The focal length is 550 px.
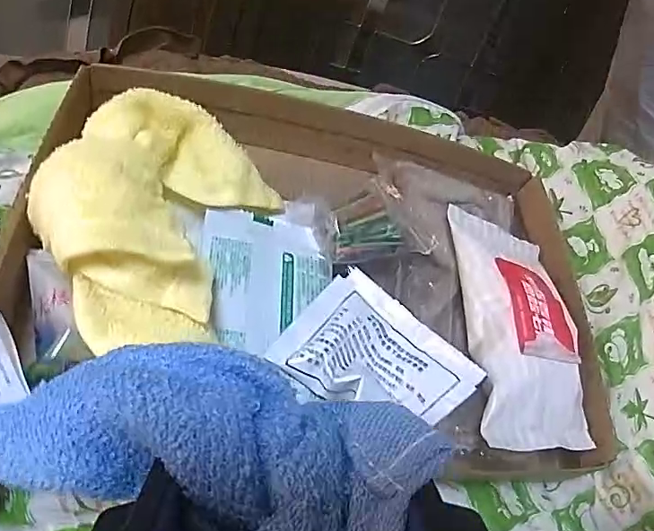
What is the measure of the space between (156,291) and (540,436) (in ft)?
0.61

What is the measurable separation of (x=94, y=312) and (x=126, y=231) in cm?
3.2

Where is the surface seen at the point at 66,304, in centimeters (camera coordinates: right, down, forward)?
(-10.2, 1.4, 20.1)

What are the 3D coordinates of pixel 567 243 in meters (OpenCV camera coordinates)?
(0.163, -0.017, 0.351)

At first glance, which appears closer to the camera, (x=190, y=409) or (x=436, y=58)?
(x=190, y=409)

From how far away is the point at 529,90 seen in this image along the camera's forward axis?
1.09 metres

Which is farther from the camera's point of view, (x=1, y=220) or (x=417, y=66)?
(x=417, y=66)

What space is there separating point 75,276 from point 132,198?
36 millimetres

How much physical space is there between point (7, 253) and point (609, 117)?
64.0 centimetres

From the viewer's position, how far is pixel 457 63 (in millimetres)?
1042

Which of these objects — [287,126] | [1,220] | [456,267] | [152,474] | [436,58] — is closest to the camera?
[152,474]

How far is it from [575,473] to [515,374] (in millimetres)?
68

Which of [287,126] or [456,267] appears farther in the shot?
[287,126]

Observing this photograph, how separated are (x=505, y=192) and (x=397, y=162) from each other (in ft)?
0.29

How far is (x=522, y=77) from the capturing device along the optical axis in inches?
42.11

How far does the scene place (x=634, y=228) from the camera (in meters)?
0.34

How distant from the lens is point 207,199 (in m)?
0.26

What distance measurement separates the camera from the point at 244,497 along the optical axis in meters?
0.10

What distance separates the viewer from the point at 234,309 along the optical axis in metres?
0.24

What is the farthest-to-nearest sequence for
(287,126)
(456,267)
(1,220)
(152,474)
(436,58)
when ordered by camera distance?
1. (436,58)
2. (287,126)
3. (456,267)
4. (1,220)
5. (152,474)

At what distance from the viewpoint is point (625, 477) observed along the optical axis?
273 mm

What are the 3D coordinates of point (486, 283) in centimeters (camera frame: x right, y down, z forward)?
(8.0, 0.8, 27.0)

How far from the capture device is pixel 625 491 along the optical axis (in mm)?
272
